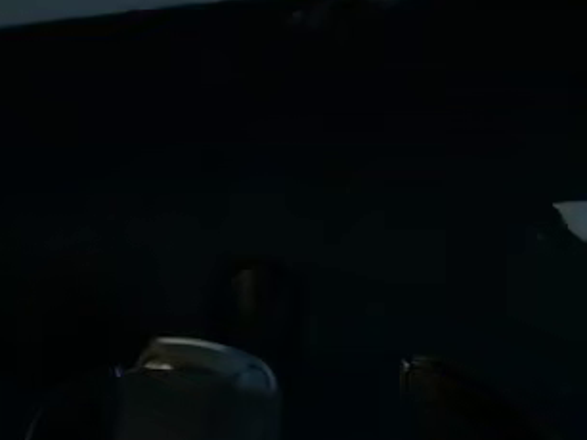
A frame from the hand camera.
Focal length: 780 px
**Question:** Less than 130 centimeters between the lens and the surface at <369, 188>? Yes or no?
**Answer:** Yes

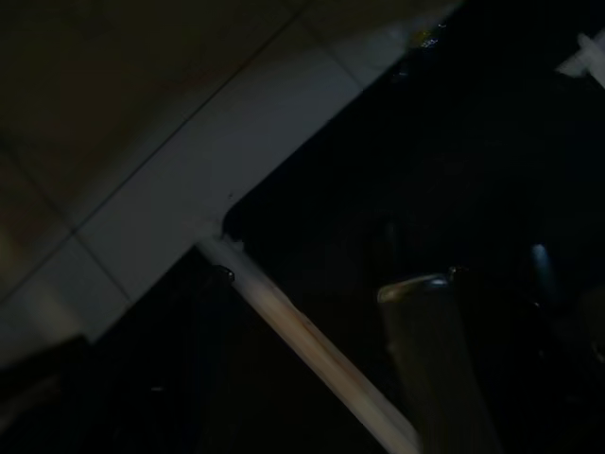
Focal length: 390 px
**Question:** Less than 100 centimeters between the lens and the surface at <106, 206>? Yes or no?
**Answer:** Yes

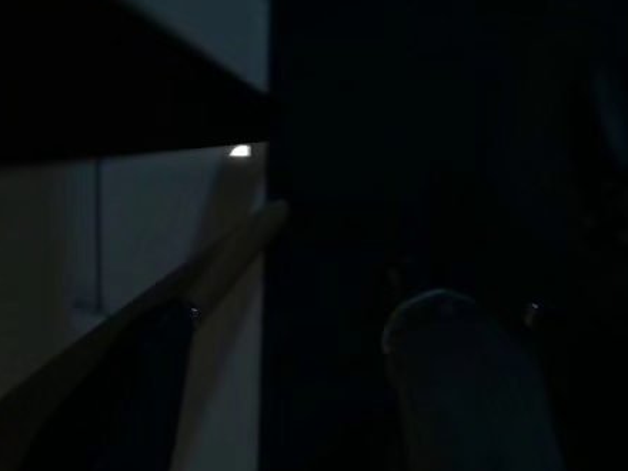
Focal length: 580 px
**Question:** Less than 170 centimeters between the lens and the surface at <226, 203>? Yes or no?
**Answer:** Yes

